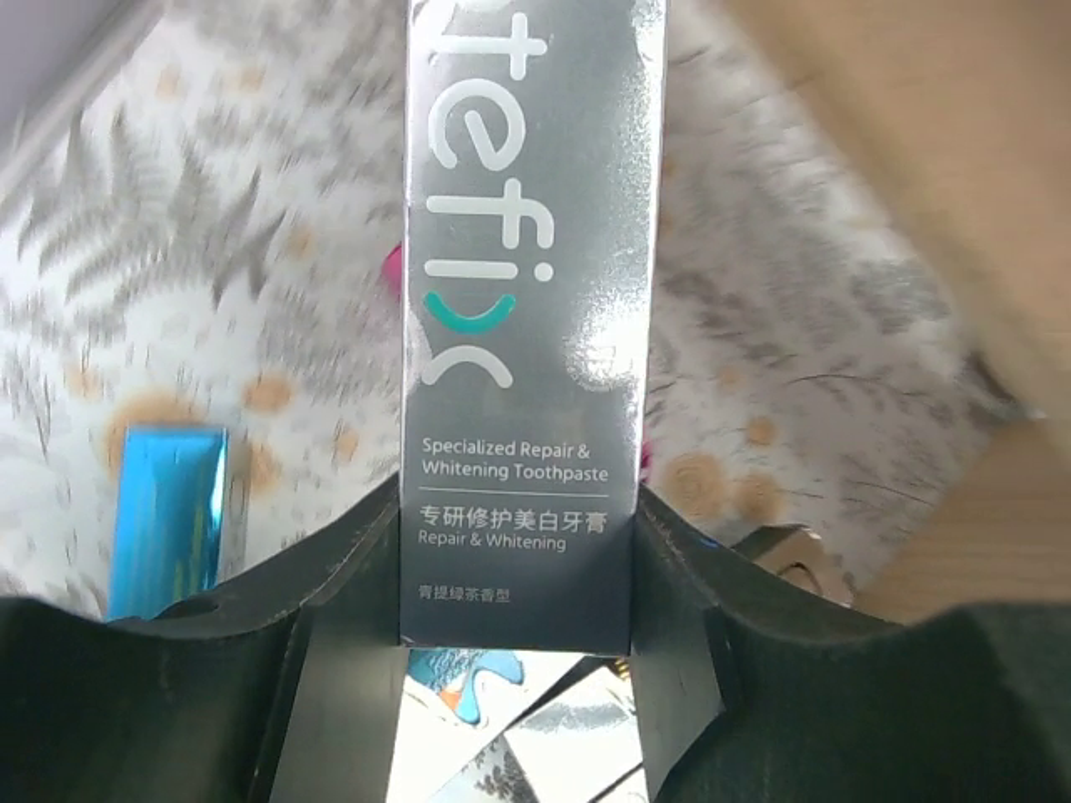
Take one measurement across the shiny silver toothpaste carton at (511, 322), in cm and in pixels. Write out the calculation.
Physical size ~ 4.2 cm
Edge pixels: (408, 319), (647, 327)
Size in the image = sqrt((647 - 408)**2 + (327 - 319)**2) = 239 px
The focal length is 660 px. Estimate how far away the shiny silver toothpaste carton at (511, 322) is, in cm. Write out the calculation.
Depth = focal length * physical size / size in the image = 660 * 4.2 / 239 = 11.6 cm
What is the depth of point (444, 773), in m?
0.277
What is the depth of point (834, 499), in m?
0.389
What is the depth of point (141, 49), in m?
0.341
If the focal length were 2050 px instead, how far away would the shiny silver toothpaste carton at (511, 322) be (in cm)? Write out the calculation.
Depth = focal length * physical size / size in the image = 2050 * 4.2 / 239 = 36.0 cm
